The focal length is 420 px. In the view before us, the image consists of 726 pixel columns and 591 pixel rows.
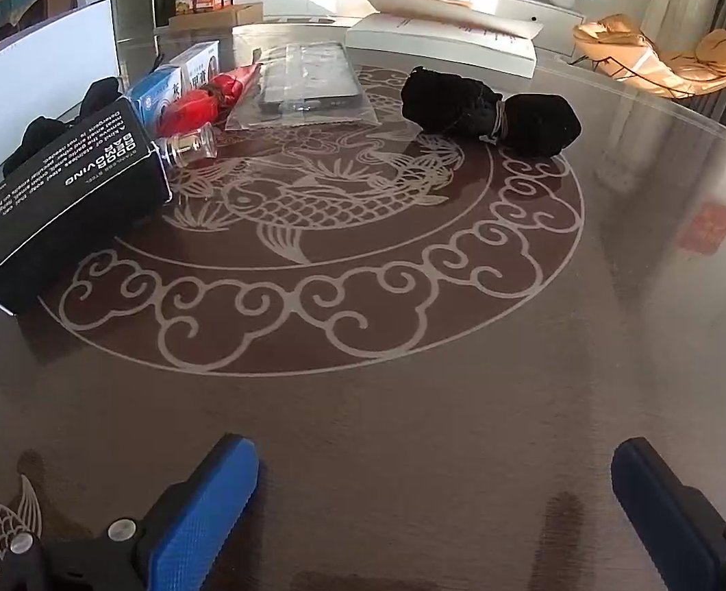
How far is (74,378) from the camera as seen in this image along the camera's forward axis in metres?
0.135

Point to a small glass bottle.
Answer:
(189, 149)

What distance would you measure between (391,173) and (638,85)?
197.0cm

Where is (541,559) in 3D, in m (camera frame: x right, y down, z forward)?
(0.049, 0.076, 0.096)

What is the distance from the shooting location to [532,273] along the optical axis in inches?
6.89

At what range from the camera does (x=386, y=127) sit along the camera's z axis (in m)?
0.266

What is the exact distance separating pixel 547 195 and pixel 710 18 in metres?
2.786

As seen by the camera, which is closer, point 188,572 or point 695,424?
point 188,572

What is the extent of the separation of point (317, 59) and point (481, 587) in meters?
0.385

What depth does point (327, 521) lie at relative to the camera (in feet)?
0.352

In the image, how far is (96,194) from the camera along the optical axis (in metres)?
0.148

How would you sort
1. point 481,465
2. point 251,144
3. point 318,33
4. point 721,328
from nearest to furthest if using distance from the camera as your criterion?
1. point 481,465
2. point 721,328
3. point 251,144
4. point 318,33

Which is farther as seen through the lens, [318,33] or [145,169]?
[318,33]

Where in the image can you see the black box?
(69, 197)

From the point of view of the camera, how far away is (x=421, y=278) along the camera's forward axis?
0.561 feet

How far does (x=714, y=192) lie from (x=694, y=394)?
0.777 feet

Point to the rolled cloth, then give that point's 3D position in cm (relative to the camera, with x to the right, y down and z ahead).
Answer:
[486,110], at (7.1, -11.3, 23.0)

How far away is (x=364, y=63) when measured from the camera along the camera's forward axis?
0.368m

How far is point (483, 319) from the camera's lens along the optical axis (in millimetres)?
157

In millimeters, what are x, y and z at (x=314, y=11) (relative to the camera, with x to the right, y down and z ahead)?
(-425, -1977, 2463)
